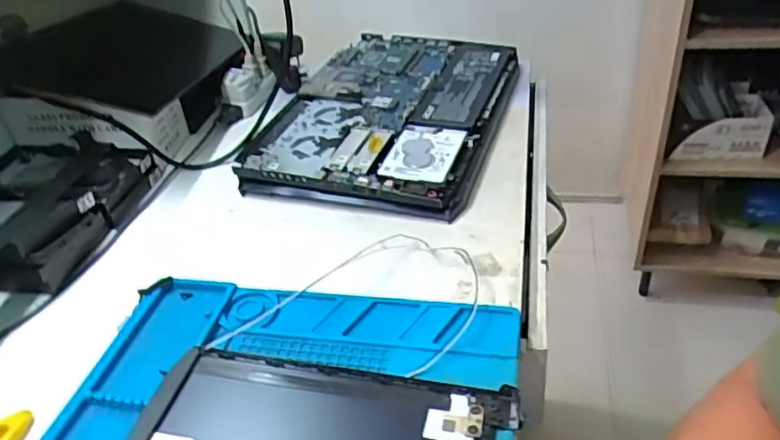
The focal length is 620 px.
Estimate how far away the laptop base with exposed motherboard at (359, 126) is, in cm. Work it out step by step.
Opposite edges: (249, 143), (492, 141)
Physical size ≈ 30.2 cm
Apparent size = √((492 - 249)² + (143 - 141)²) = 243 px
Depth = focal length × physical size / apparent size = 620 × 30.2 / 243 = 77.1 cm
